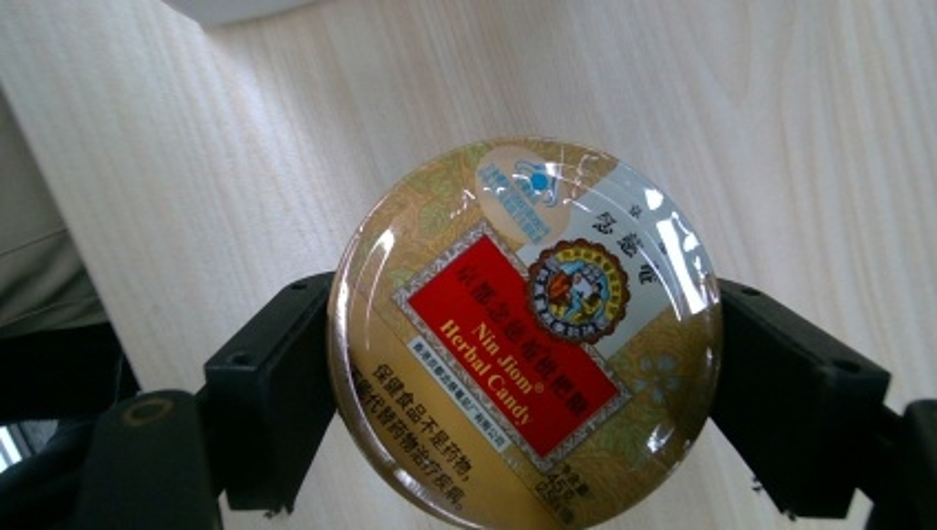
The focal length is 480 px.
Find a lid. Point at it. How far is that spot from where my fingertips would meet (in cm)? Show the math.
Where the fingertips would meet: at (505, 301), depth ≈ 11.2 cm
Lid: at (524, 336), depth ≈ 8.1 cm
Forward = object depth - fingertip depth = 8.1 - 11.2 = -3.1 cm
Right of the fingertips ≈ 0.1 cm
Down from the fingertips ≈ 0.4 cm
Straight-line distance = √(forward² + right² + down²) = √((-3.1)² + 0.1² + 0.4²) = 3.1 cm
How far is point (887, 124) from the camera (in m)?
0.182
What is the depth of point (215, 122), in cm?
16.2
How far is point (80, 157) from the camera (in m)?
0.160
